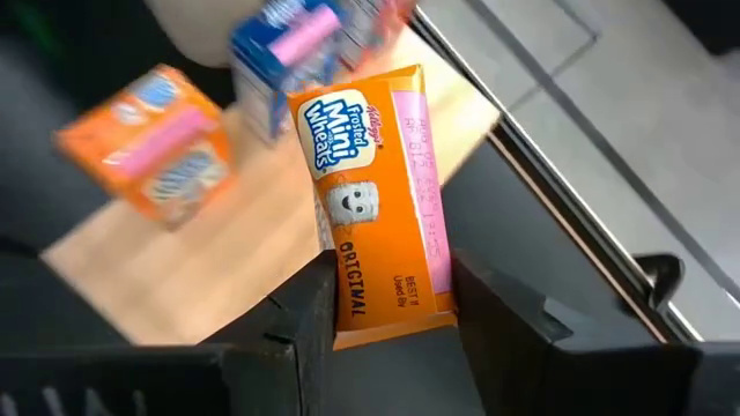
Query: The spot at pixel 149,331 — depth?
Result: Around 28.6 centimeters
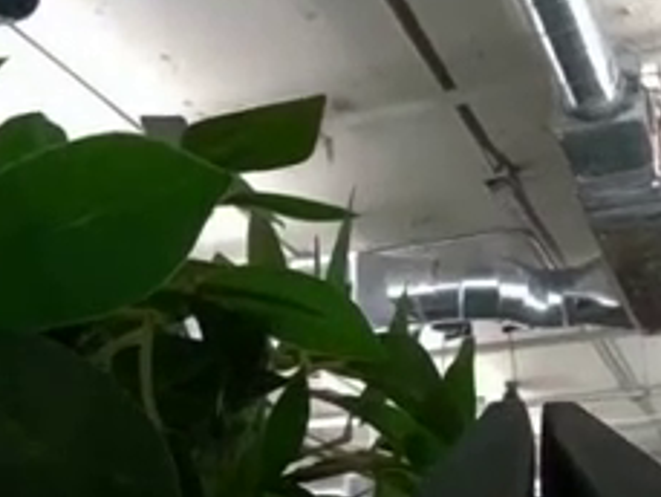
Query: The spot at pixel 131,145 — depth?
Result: Around 13.4 centimeters
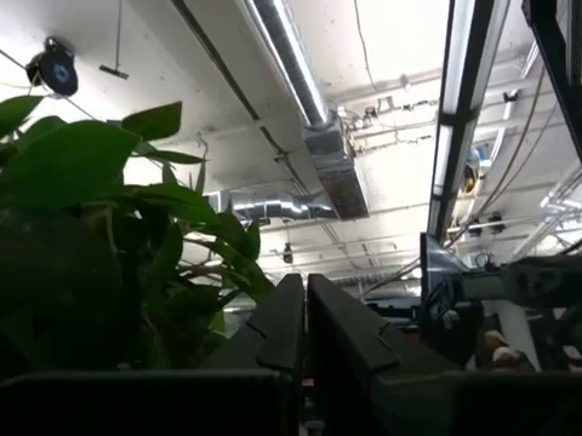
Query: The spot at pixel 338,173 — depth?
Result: Around 311.8 centimeters
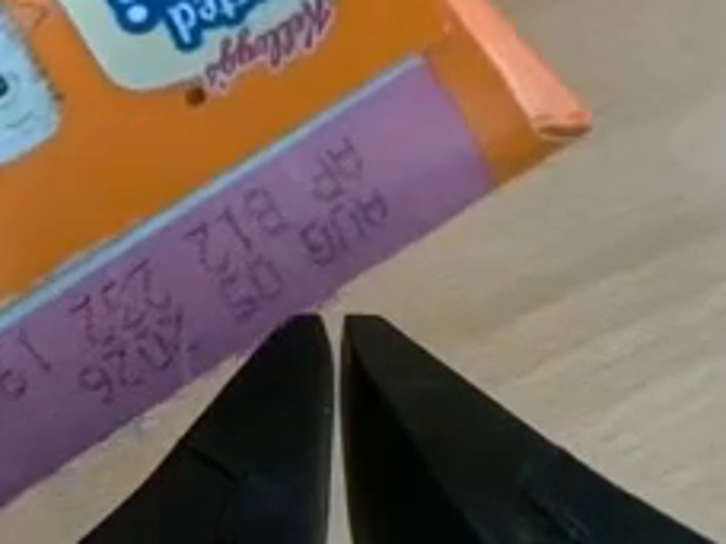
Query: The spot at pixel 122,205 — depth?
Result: Around 8.9 centimeters
